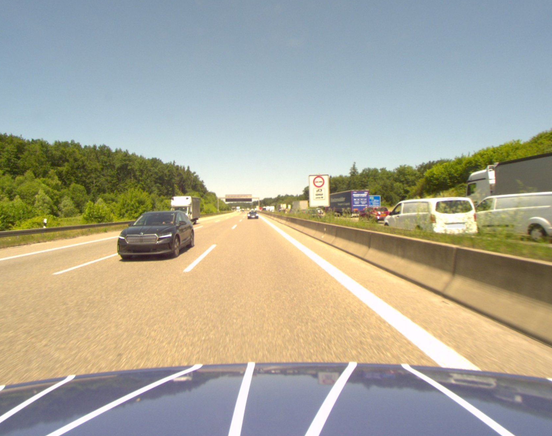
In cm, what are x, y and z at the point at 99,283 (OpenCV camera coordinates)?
(-429, 158, 691)

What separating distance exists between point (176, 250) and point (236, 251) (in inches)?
102

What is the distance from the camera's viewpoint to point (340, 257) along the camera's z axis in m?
10.1

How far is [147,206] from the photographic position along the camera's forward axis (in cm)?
4438

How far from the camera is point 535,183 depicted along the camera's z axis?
55.1ft

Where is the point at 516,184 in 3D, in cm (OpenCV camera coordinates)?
(1326, -191, 1790)

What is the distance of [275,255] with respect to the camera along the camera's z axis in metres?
10.9

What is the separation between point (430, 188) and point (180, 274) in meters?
50.9

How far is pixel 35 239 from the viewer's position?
55.8 ft

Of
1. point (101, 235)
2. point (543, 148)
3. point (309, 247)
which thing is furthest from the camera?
point (543, 148)

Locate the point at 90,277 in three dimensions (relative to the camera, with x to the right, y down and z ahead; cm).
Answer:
(-494, 158, 755)

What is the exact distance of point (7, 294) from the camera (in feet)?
19.9

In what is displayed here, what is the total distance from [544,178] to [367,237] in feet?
44.0

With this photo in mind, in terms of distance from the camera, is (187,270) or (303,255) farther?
(303,255)

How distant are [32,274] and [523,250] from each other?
37.7 feet

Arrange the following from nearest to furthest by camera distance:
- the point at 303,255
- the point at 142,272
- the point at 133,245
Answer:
the point at 142,272
the point at 133,245
the point at 303,255

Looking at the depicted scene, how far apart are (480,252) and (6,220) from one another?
37244mm

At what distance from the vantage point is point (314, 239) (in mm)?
15377

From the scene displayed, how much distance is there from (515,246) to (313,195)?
1455 centimetres

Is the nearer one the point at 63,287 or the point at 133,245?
the point at 63,287

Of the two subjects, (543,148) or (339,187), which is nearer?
(339,187)

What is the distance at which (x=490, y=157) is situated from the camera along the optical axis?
39.4 m

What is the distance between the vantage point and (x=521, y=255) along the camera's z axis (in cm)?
538
